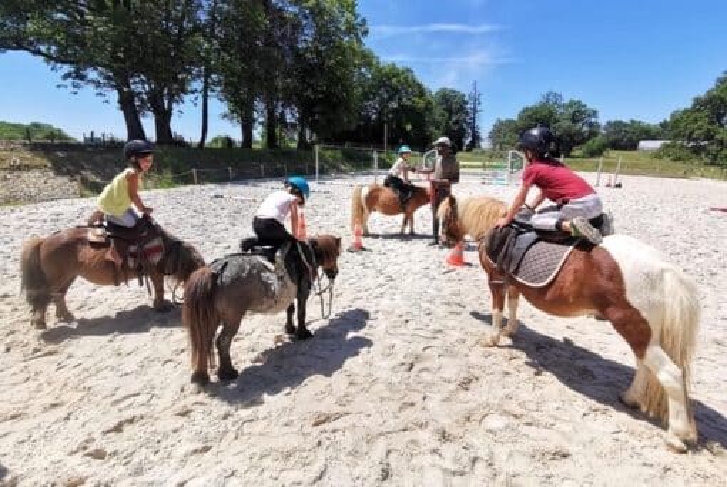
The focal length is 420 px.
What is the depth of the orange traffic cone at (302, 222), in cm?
393.7
